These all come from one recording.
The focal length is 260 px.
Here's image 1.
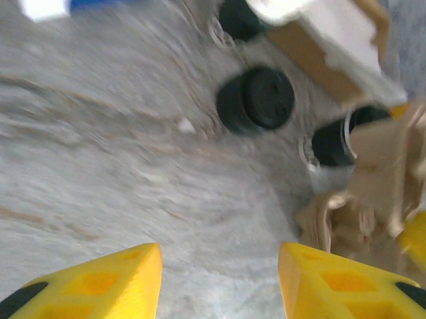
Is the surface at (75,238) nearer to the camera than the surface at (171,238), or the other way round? The nearer one is the surface at (75,238).
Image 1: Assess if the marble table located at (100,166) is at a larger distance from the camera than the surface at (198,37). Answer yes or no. no
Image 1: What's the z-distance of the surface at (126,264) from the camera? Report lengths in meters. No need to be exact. About 0.07 m from the camera.
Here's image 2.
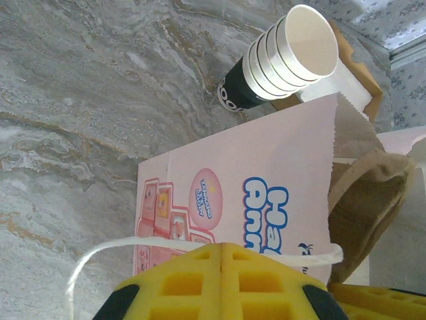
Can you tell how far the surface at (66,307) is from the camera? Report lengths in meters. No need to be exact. Close to 0.30 m.
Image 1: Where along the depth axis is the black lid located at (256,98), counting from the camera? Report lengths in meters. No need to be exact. Estimated at 0.31 m.
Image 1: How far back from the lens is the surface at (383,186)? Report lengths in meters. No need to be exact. Somewhere near 0.19 m.
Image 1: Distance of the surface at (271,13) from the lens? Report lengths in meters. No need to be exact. Approximately 0.30 m.
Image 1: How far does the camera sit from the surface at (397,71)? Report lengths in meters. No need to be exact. That's 0.63 m.
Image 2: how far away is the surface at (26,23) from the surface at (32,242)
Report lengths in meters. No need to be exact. Best guess: 0.27 m.
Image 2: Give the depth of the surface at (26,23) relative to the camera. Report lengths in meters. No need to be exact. It's 0.32 m away.
